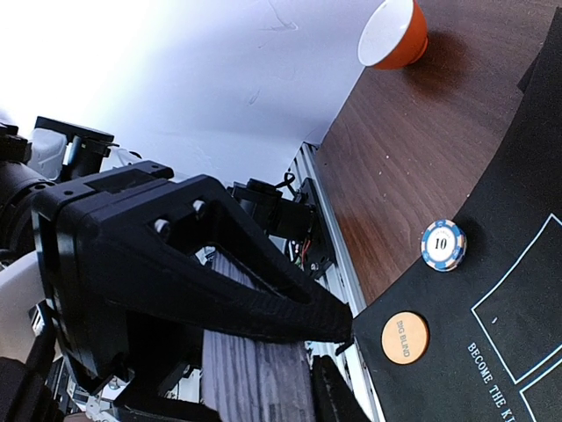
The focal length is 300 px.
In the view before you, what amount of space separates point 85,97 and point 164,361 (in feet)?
2.062

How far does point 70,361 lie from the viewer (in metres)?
0.089

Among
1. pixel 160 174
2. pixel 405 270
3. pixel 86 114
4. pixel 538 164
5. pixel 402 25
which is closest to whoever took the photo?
pixel 160 174

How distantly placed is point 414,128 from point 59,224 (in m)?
0.345

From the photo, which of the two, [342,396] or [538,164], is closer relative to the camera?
[342,396]

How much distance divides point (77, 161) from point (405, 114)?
444 millimetres

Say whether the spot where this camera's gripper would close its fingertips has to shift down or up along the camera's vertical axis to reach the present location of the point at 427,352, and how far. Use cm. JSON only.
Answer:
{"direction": "down", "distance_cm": 6.9}

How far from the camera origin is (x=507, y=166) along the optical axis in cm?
18.9

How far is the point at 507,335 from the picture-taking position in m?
0.157

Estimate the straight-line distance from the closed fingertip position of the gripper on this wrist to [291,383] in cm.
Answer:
2.1

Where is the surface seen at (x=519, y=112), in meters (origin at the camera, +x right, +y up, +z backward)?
(0.188, 0.078, -0.180)

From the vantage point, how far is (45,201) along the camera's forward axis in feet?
0.219

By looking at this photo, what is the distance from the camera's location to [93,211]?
6.8cm

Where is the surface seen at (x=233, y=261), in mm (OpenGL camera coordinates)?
(-19, -19, -104)

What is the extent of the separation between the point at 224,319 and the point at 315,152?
0.520 metres

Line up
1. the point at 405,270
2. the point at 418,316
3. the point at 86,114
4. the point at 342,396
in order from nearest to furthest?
the point at 342,396 → the point at 418,316 → the point at 405,270 → the point at 86,114

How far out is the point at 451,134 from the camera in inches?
10.30

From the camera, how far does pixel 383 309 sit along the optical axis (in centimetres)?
27.3

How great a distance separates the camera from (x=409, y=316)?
0.798 ft

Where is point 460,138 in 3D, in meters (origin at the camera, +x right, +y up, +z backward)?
(0.170, 0.068, -0.250)

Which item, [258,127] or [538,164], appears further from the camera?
[258,127]

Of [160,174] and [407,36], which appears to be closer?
[160,174]

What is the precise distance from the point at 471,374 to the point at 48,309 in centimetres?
25.9

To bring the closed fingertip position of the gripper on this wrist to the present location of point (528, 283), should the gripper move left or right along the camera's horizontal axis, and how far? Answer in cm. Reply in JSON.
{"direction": "right", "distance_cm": 16.6}

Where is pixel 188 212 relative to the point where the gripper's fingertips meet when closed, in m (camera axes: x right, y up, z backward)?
(-0.034, 0.054, -0.004)

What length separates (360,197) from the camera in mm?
392
